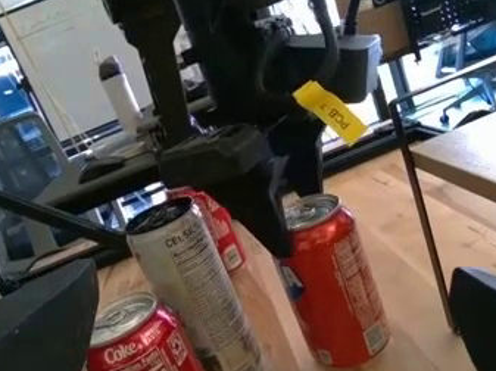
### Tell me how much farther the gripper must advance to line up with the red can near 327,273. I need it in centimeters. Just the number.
19.8

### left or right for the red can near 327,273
right

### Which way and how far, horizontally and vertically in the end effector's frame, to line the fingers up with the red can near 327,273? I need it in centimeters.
right: 4.8, then down: 10.5

